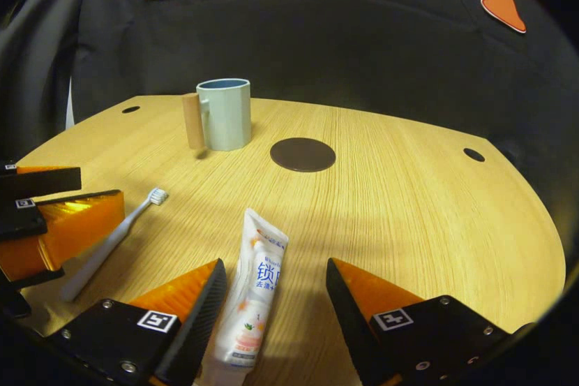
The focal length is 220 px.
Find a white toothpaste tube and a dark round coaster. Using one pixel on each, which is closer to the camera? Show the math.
White toothpaste tube: at (250, 300), depth ≈ 11.6 cm
Dark round coaster: at (300, 153), depth ≈ 30.2 cm
Depths: 11.6 < 30.2
Answer: white toothpaste tube
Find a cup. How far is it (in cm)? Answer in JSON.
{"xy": [216, 105], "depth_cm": 27.0}
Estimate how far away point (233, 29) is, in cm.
40.7
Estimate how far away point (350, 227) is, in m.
0.193
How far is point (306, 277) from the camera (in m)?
0.152
